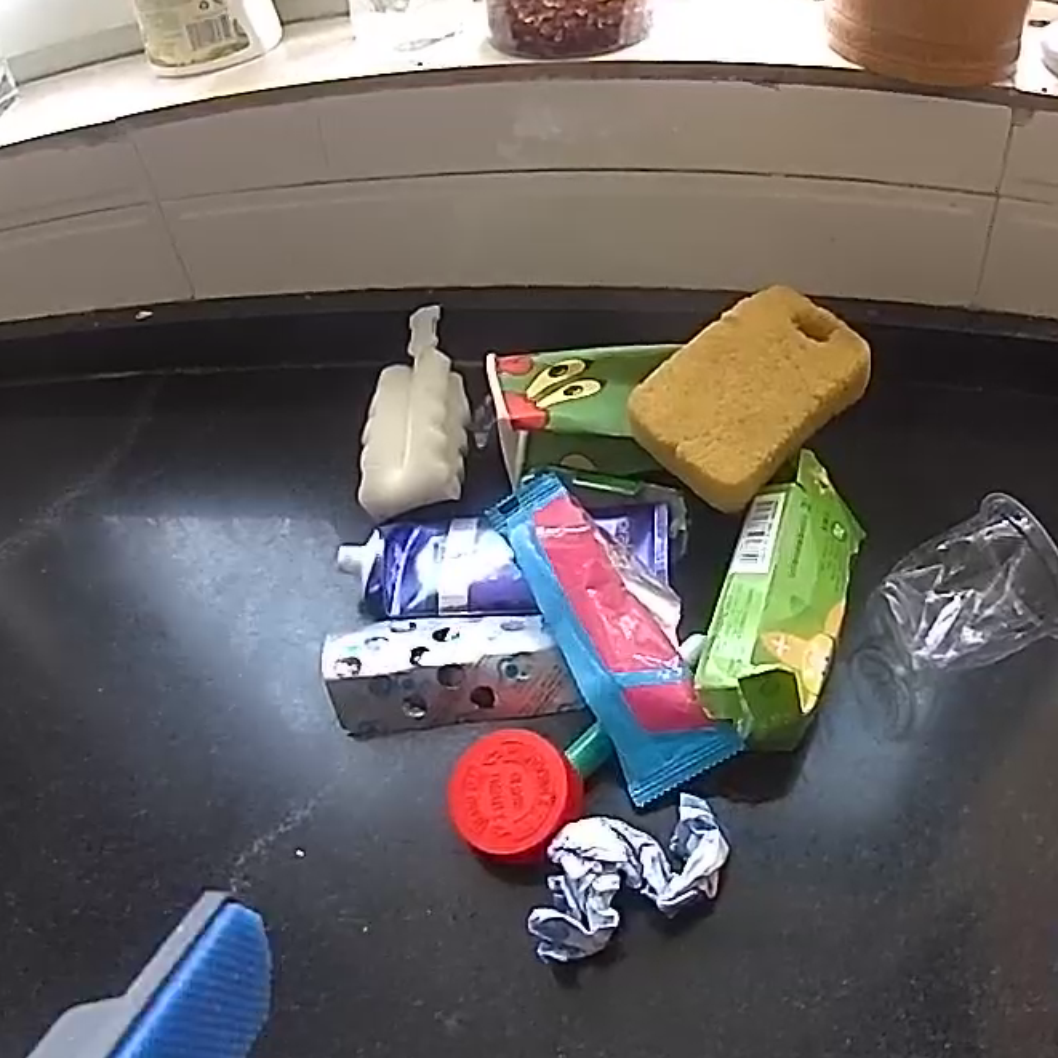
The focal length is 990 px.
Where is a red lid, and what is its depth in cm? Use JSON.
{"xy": [516, 796], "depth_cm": 36.2}
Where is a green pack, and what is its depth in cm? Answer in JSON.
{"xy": [783, 599], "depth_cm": 37.7}
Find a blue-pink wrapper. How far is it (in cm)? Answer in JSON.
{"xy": [615, 636], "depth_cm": 37.6}
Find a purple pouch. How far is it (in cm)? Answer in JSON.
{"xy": [444, 559], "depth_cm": 42.8}
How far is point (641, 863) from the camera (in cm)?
34.8
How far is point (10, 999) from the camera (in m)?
0.33
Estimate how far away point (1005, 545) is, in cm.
37.8
